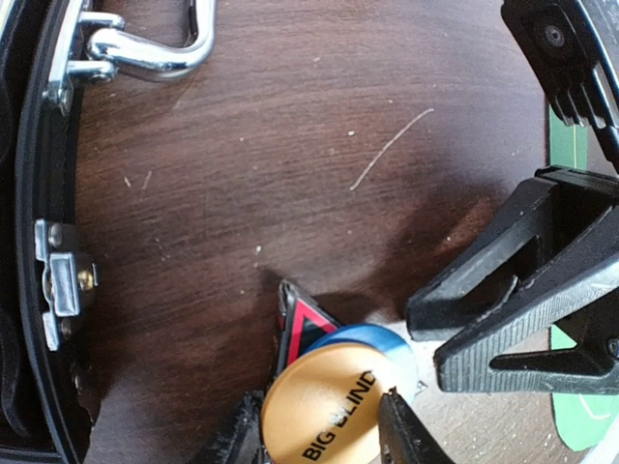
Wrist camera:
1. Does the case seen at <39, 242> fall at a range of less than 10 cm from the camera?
yes
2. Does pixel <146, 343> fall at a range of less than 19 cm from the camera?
yes
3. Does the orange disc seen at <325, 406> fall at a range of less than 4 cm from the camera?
no
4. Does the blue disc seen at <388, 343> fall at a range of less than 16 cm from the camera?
yes
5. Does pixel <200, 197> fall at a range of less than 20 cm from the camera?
yes
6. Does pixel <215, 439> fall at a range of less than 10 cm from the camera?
yes
